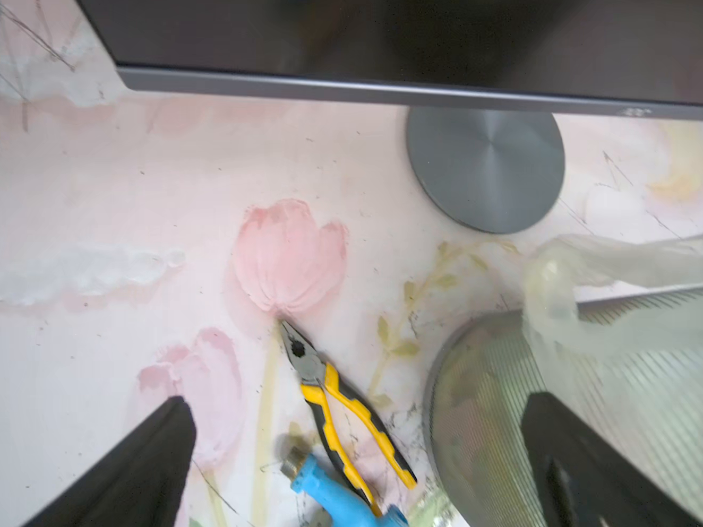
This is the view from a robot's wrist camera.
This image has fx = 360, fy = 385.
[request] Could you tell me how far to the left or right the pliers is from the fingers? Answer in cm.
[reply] Left 3.5 cm
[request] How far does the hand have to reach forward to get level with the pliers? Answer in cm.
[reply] Roughly 15.7 cm
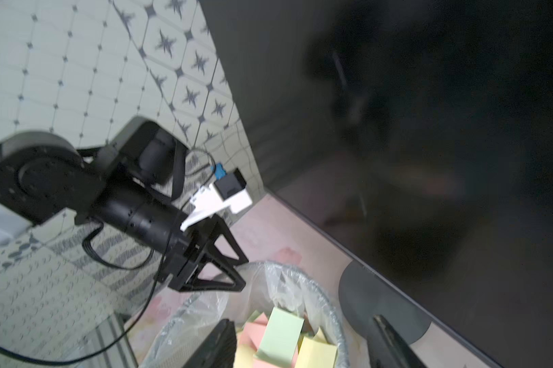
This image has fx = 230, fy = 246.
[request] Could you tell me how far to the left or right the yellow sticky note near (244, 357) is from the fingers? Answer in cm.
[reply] Left 7.8 cm
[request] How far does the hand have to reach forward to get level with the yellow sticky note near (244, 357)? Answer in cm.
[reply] Roughly 13.1 cm
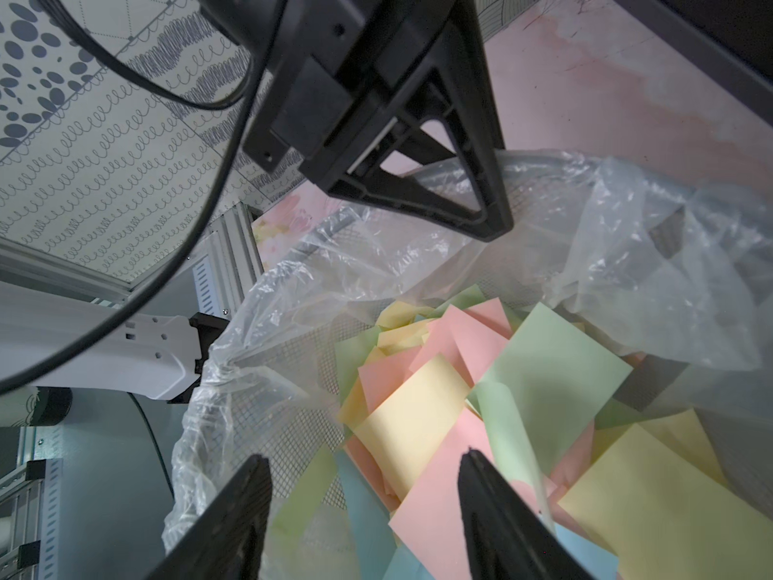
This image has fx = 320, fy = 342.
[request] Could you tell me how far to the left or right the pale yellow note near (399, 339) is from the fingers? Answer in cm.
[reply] Right 2.5 cm
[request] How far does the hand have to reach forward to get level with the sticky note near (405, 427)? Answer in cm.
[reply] Roughly 7.5 cm
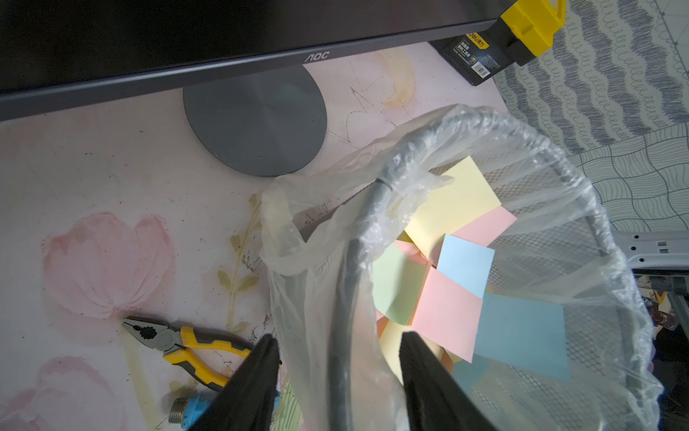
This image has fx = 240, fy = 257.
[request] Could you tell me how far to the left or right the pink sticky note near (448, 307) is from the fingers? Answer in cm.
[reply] Right 8.8 cm
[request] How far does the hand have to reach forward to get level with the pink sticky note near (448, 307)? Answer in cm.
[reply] Roughly 7.8 cm
